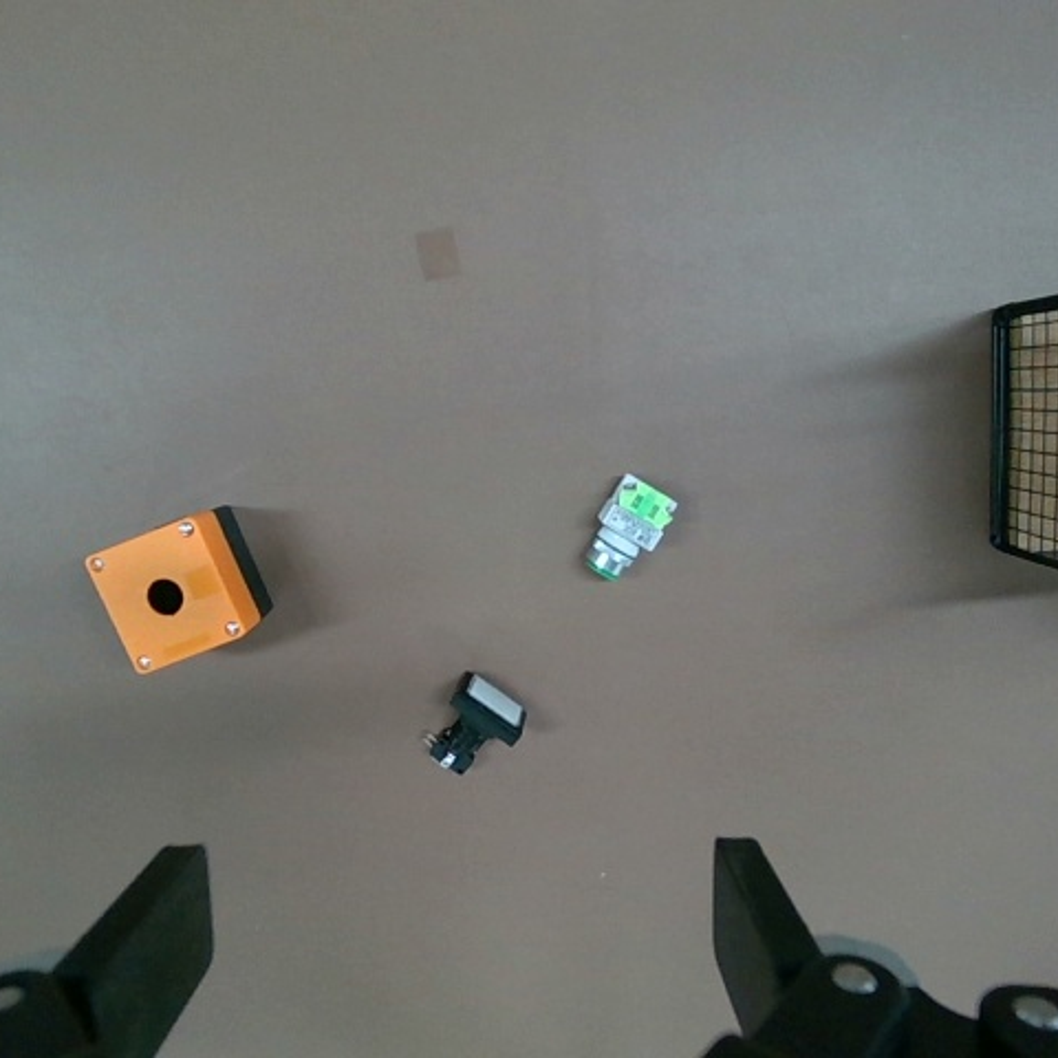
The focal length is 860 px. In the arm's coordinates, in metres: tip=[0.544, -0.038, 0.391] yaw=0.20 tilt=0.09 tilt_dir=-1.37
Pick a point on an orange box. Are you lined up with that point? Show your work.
Orange box: at (177, 589)
Spot straight below the gripper: (504, 528)
Gap right in the picture ~ -0.189 m
Gap up in the picture ~ -0.021 m
Picture right, in the arm's axes = (cos(yaw), sin(yaw)) = (cos(0.20), sin(0.20)) = (0.980, 0.199)
Picture up, in the arm's axes = (-sin(yaw), cos(yaw)) = (-0.199, 0.980)
Move = gap right * picture right + gap up * picture up = -0.189 * (0.980, 0.199) + (-0.021) * (-0.199, 0.980) = (-0.181, -0.058) m
Target = tip + move = (0.544, -0.038) + (-0.181, -0.058) = (0.363, -0.096) m
Length of the move = sqrt((-0.181)**2 + (-0.058)**2) = 0.190 m
Lined up (within 0.02 m)? 0.190 >= 0.02, so no
